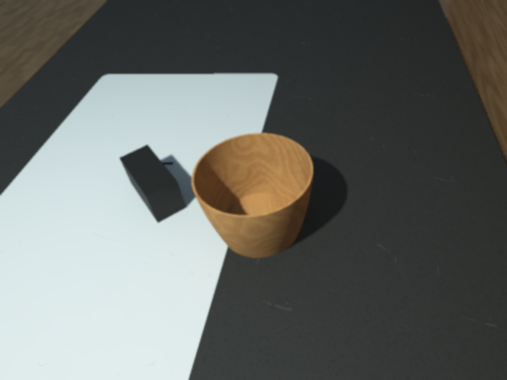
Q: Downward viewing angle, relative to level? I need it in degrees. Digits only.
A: 45
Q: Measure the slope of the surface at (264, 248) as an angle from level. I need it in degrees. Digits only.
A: 77
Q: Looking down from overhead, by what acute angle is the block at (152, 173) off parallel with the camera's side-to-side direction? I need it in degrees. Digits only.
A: 56
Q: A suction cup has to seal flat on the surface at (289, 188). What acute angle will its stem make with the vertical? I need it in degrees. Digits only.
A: 77
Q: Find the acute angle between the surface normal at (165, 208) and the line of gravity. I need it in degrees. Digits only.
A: 90
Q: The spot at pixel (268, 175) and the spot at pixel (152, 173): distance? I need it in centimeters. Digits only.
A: 14.3
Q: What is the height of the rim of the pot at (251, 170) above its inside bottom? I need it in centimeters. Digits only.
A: 8.2
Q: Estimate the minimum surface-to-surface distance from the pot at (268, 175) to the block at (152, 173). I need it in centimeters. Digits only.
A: 4.3
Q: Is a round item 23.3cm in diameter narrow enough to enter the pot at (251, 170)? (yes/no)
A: No
